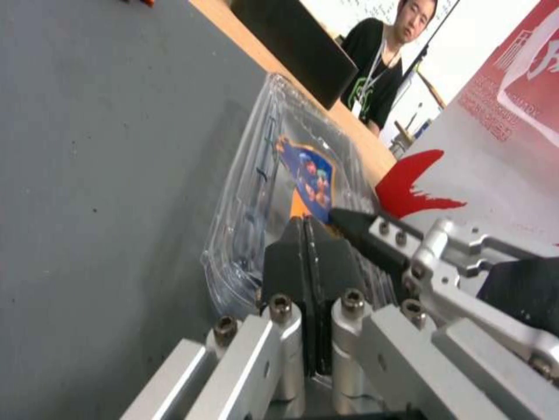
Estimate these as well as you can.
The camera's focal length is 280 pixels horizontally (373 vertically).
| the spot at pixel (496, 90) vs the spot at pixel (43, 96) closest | spot at pixel (43, 96) |
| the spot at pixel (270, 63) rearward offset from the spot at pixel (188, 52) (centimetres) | 18.6 |
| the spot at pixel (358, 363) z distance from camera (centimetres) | 9.4 |
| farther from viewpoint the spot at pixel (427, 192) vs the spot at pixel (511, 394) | spot at pixel (427, 192) |
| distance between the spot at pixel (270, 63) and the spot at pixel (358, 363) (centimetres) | 40.9 |
